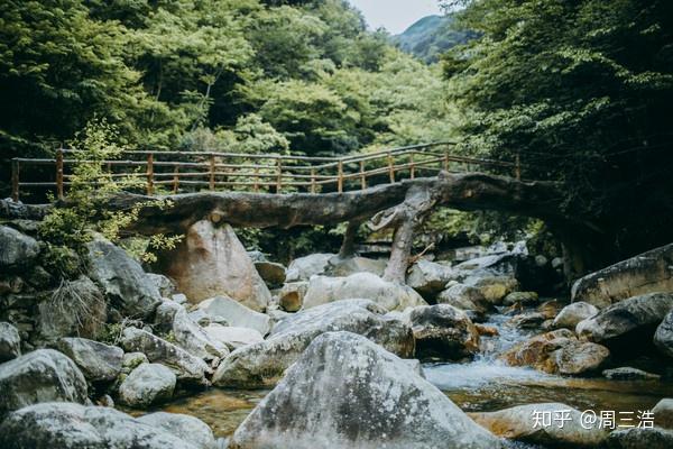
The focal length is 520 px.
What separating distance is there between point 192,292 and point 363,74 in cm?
1874

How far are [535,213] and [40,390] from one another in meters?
15.0

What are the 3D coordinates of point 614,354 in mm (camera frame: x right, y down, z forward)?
(4722, 2204, 8875)

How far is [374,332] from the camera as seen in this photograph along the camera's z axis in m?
8.15

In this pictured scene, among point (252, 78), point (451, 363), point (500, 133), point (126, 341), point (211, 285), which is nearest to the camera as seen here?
point (126, 341)

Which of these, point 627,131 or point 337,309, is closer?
point 337,309

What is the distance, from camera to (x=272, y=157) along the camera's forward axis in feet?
45.7

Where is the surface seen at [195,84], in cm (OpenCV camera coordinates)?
(-591, -586, 2189)

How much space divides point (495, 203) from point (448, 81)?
491cm

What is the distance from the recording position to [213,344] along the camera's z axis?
8.42m

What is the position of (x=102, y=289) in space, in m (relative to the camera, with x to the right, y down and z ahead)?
(-3.66, 1.01, 8.17)

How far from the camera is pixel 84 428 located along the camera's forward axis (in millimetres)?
3816

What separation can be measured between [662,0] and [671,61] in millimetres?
1378

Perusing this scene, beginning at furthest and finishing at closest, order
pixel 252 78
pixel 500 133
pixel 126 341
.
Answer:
pixel 252 78
pixel 500 133
pixel 126 341

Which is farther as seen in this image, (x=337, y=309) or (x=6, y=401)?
(x=337, y=309)

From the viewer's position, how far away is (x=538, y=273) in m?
18.6

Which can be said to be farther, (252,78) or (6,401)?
(252,78)

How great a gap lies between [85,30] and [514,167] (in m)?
13.1

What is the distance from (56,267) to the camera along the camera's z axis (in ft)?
25.2

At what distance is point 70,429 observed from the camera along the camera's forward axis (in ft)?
12.3

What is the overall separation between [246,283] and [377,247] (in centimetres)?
1086

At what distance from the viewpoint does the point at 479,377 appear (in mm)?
8367

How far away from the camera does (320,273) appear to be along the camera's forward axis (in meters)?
17.3
